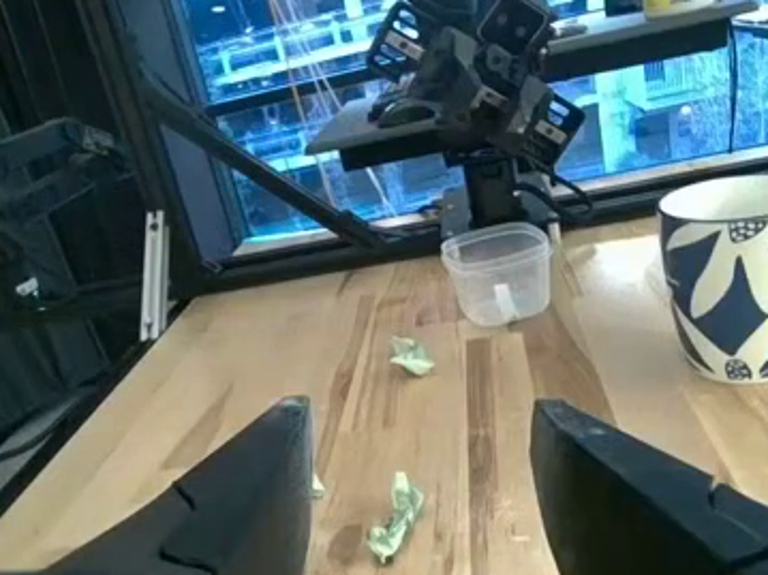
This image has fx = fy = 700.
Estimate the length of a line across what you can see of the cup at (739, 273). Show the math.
Physical size ≈ 12.1 cm
Endpoints: (739, 178), (739, 381)
Size in the image = 381 − 178 = 203 px
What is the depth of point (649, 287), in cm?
55.0
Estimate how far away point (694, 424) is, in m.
0.382
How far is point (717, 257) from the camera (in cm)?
38.1
